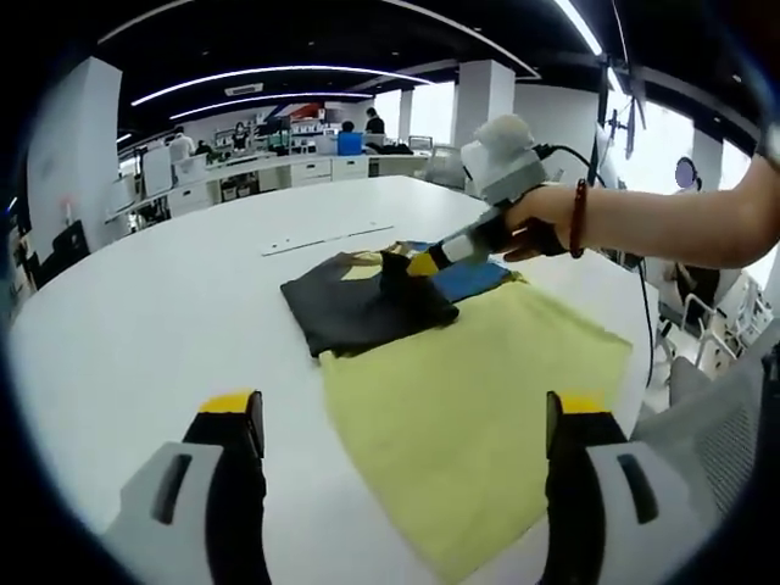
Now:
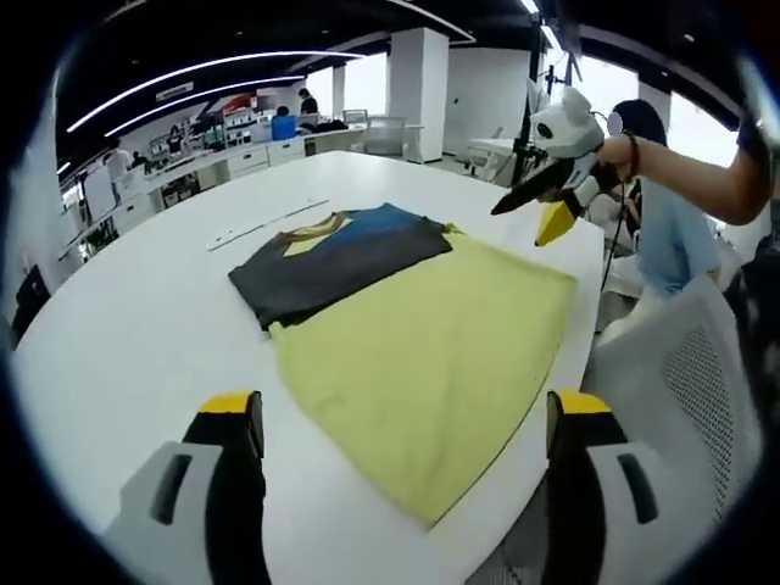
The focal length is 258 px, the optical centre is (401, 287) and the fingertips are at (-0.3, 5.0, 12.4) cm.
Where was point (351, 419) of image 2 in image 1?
[392, 471]
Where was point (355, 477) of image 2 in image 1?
[387, 529]
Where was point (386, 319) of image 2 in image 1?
[444, 368]
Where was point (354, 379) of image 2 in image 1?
[403, 429]
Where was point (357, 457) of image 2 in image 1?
[394, 514]
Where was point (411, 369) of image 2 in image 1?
[461, 426]
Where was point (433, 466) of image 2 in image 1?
[467, 527]
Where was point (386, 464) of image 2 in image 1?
[420, 520]
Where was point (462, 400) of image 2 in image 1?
[506, 464]
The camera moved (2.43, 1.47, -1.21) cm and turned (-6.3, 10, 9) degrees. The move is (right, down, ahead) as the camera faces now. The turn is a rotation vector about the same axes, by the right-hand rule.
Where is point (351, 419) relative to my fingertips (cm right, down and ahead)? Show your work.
Match in image 1: (392, 471)
Lens distortion: too large to triangulate
Depth ≈ 17.8 cm
Right of the camera ≈ -3.9 cm
Down from the camera ≈ 10.3 cm
Offset = (right, down, depth) - fingertips = (-3.9, 10.3, 17.8) - (-0.3, 5.0, 12.4) = (-3.6, 5.3, 5.4) cm
Between the fingers? no
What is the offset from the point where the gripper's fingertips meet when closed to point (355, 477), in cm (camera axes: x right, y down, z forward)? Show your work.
Match in image 1: (387, 529)
Lens distortion: too large to triangulate
Depth ≈ 14.3 cm
Right of the camera ≈ -3.3 cm
Down from the camera ≈ 13.4 cm
Offset = (right, down, depth) - fingertips = (-3.3, 13.4, 14.3) - (-0.3, 5.0, 12.4) = (-3.0, 8.4, 1.9) cm
Between the fingers? no
